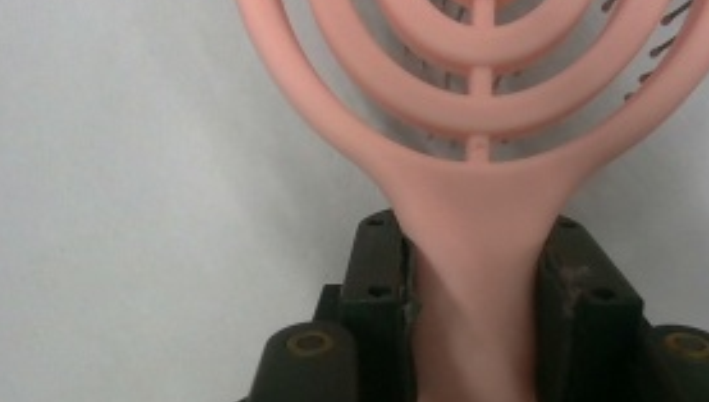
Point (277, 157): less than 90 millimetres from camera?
Nope.

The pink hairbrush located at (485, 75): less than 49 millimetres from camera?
Nope.

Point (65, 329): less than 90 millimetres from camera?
Nope.

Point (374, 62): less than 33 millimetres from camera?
Nope.

